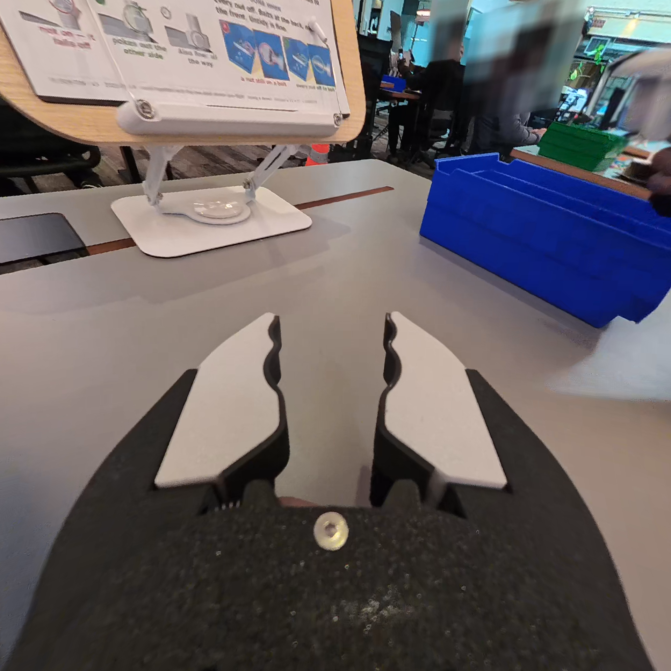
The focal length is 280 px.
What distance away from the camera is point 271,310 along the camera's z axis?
0.272m

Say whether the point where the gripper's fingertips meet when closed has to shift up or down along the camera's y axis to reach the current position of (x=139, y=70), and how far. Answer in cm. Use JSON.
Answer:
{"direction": "up", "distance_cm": 18.7}

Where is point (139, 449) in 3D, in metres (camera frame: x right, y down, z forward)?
(-0.047, 0.027, 0.067)

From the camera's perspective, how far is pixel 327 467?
0.177 metres

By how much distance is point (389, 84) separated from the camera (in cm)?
277.3

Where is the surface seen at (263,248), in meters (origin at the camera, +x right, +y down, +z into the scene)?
(-0.089, -0.108, 0.350)

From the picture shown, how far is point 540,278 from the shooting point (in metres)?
0.352

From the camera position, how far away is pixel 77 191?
380 mm

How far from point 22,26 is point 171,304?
18.6 cm

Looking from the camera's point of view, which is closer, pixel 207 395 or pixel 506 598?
pixel 506 598

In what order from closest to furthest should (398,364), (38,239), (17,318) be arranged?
(398,364) < (17,318) < (38,239)

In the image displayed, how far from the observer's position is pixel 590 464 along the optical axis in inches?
8.11

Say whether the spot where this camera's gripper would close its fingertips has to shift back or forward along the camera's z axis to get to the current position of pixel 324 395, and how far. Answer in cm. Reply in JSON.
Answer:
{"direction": "forward", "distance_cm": 7.0}

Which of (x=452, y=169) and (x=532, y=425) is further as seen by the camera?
(x=452, y=169)

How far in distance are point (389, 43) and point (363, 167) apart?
2306 millimetres

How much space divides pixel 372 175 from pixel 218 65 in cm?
46.0

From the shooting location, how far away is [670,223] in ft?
1.258

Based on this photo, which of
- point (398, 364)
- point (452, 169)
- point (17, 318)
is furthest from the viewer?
point (452, 169)

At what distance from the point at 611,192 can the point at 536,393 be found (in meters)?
0.379

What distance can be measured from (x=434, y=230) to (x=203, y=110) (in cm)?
32.6

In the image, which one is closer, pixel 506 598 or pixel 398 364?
pixel 506 598

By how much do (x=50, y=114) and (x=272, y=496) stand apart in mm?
279

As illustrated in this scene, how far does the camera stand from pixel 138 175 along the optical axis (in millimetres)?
1977

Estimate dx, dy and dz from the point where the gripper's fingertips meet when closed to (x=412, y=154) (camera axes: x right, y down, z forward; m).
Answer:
(0.956, -2.227, 3.344)

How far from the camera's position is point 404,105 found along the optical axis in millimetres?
3218

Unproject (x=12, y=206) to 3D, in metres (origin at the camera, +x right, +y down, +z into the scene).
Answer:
(-0.377, -0.151, 0.329)

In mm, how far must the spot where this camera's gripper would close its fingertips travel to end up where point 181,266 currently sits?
233
